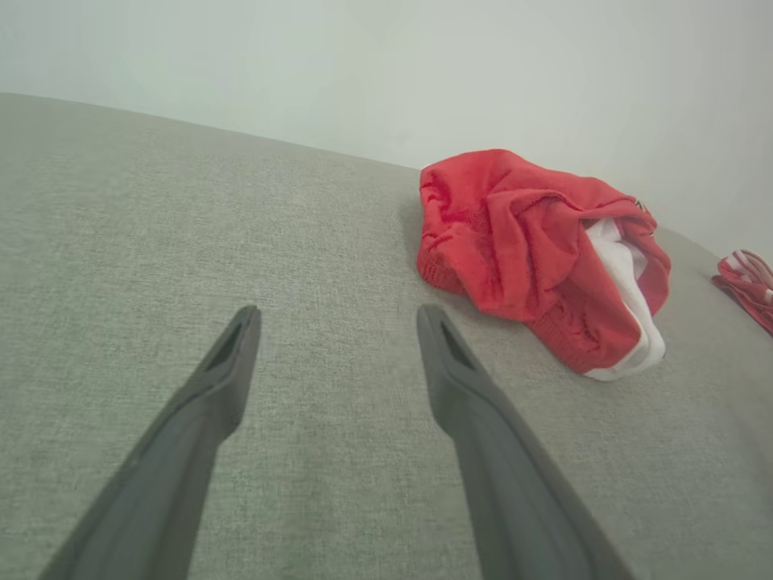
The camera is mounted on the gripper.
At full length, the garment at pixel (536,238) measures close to 0.175 m.
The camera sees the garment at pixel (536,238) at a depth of 0.229 m.
